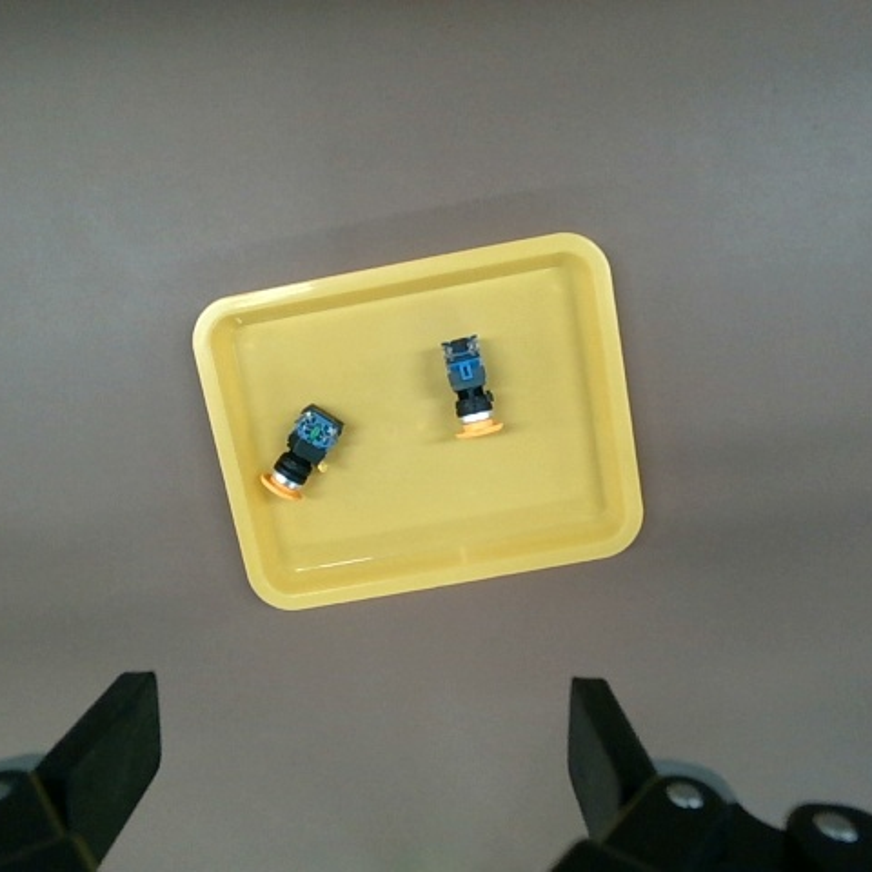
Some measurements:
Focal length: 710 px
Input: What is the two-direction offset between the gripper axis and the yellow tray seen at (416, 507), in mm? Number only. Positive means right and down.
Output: [13, 50]
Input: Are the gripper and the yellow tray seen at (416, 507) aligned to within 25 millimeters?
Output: No.
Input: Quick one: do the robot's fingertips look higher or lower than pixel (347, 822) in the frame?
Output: Higher.
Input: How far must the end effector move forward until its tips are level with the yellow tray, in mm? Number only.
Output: 438
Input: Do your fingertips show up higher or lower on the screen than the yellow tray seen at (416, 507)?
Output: Lower.
